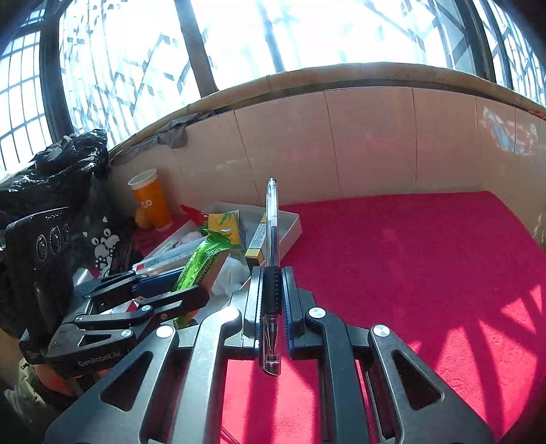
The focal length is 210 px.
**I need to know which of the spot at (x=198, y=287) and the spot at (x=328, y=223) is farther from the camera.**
spot at (x=328, y=223)

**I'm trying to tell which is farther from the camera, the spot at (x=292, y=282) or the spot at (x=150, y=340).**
spot at (x=292, y=282)

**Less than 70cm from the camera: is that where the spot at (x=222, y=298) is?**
Yes

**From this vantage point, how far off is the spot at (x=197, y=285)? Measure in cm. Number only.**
14.4

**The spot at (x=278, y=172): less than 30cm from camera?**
No

